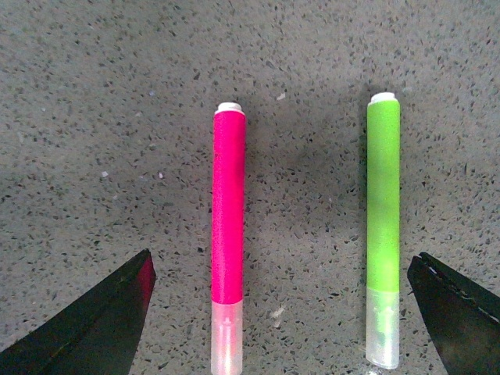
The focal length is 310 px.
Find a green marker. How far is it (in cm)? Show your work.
Location: (383, 238)
Endpoints: (367, 230), (398, 230)
Apparent size = 398 - 367 = 31 px
Real size ≈ 1.4 cm
Distance from the camera = focal length × real size / apparent size = 310 × 1.4 / 31 = 14.0 cm
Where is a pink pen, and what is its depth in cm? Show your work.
Location: (230, 120)
Endpoints: (212, 238), (243, 239)
Apparent size = √((243 - 212)² + (239 - 238)²) = 31 px
Real size ≈ 1.5 cm
Distance from the camera = focal length × real size / apparent size = 310 × 1.5 / 31 = 15.0 cm
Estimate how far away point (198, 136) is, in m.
0.166
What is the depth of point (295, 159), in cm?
16.5
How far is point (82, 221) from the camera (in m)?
0.163
